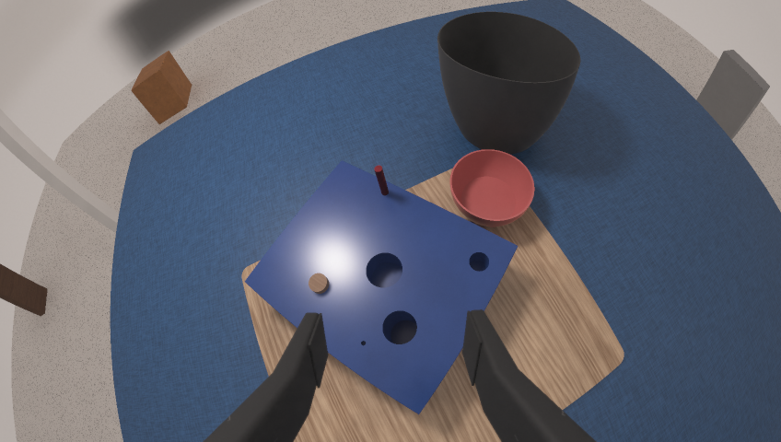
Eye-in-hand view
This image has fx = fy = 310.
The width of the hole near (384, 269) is 0.03 meters.
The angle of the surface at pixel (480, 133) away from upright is 14 degrees.
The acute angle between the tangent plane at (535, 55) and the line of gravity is 7 degrees.
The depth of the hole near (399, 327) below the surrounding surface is 0.05 meters.
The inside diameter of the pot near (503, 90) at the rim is 0.16 meters.
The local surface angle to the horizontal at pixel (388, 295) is 0 degrees.
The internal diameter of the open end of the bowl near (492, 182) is 0.09 meters.
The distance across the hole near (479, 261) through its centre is 0.02 meters.
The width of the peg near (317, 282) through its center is 0.02 meters.
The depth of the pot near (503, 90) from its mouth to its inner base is 0.12 meters.
